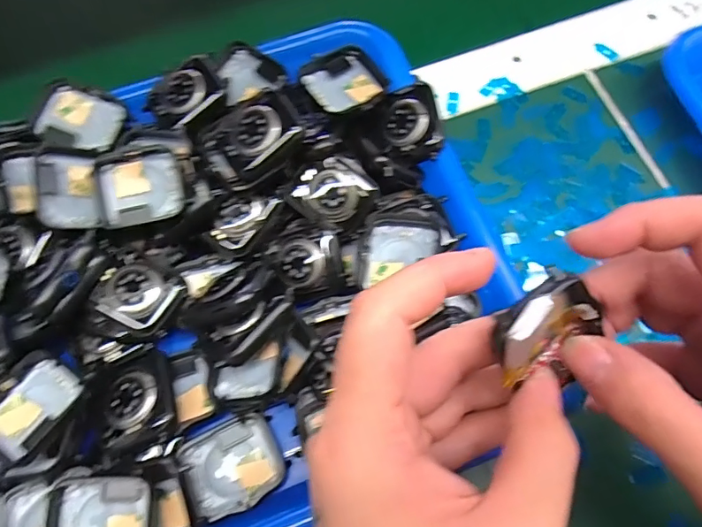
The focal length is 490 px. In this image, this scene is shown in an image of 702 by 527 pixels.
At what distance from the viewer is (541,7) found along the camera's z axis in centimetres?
164.0

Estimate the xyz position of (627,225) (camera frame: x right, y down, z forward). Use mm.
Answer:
(92, -13, 165)

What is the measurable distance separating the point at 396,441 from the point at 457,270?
0.052 metres

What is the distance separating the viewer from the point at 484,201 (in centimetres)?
28.4

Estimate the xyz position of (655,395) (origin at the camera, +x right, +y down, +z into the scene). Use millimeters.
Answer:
(94, 41, 151)

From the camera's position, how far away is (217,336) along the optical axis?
0.743ft

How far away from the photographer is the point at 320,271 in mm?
246

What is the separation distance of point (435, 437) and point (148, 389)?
0.133 meters

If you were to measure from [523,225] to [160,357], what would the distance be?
204mm

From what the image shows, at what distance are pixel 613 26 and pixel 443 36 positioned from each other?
175.2 cm

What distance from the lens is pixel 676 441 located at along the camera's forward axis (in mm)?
147

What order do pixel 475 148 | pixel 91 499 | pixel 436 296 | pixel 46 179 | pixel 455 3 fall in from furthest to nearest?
1. pixel 455 3
2. pixel 475 148
3. pixel 46 179
4. pixel 91 499
5. pixel 436 296

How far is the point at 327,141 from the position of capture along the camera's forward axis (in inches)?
9.95

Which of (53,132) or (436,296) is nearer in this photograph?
(436,296)

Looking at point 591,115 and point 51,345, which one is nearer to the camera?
point 51,345

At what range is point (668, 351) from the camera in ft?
0.665

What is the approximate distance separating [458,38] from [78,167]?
1924 mm

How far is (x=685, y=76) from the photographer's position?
28.0 cm

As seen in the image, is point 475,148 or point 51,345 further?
point 475,148

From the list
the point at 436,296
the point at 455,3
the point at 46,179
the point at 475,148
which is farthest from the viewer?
the point at 455,3

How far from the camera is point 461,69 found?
315 mm

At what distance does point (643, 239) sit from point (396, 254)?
0.357ft

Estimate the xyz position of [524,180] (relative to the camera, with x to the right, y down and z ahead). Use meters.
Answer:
(0.101, -0.048, 0.288)
